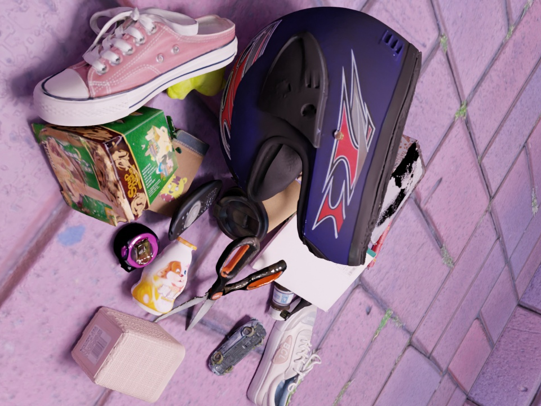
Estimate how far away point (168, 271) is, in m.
0.689
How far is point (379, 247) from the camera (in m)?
1.179
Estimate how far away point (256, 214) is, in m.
0.759
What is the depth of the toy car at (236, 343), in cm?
92.4
